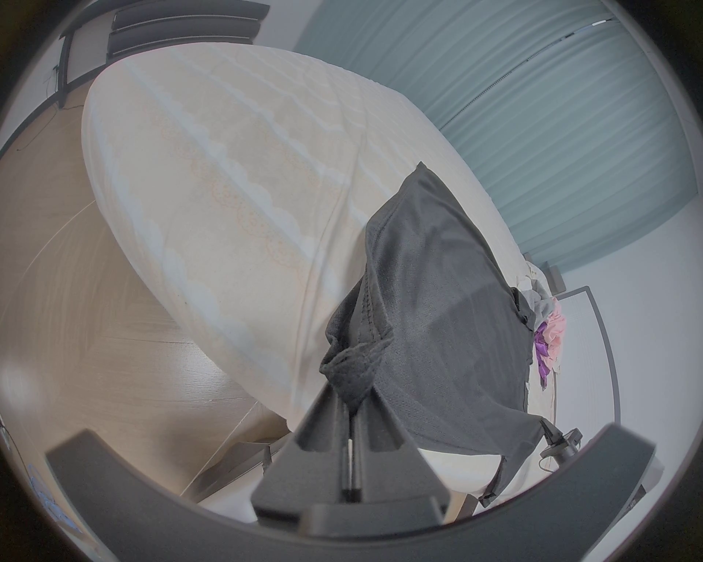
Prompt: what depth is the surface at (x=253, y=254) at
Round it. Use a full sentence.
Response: The image puts the surface at (x=253, y=254) at a depth of 4 inches.

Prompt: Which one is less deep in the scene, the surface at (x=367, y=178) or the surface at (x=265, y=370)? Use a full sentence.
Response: In the comparison between the surface at (x=367, y=178) and the surface at (x=265, y=370), the closer to the camera is the surface at (x=265, y=370).

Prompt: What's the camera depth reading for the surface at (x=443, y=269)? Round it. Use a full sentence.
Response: The range from the camera to the surface at (x=443, y=269) is 9 inches.

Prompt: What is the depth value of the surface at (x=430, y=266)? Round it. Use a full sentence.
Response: The surface at (x=430, y=266) appears at a camera distance of 8 inches.

